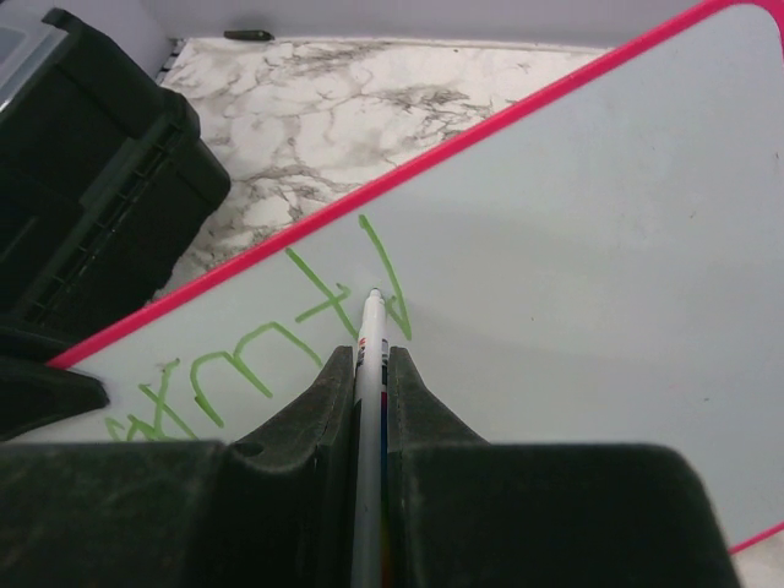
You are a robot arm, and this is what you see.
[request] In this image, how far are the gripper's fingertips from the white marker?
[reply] 7.1 centimeters in a straight line.
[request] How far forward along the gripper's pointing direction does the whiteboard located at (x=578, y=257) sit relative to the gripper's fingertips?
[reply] Close to 6.2 centimeters.
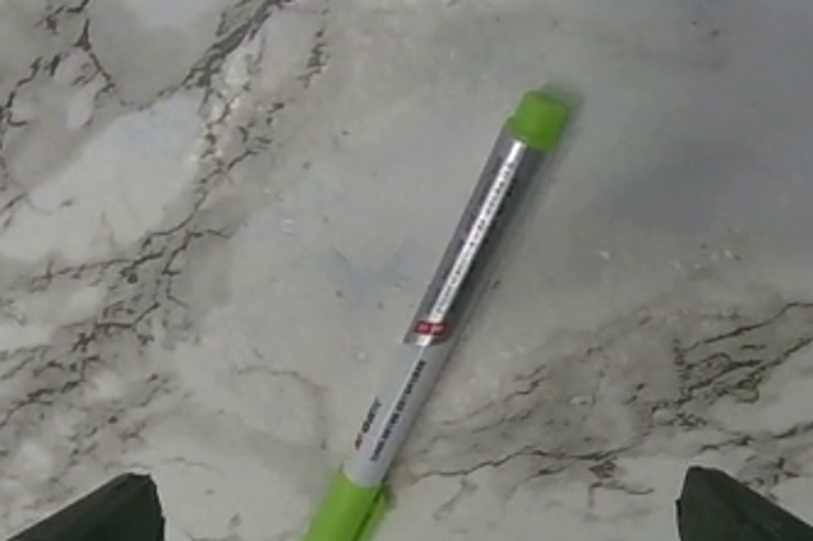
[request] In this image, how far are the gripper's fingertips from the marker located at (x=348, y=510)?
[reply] 8.9 centimeters in a straight line.
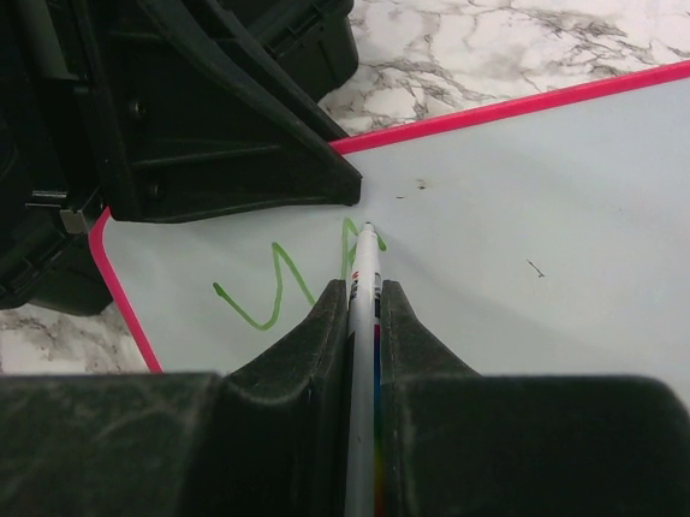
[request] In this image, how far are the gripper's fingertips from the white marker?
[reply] 7.1 centimeters in a straight line.
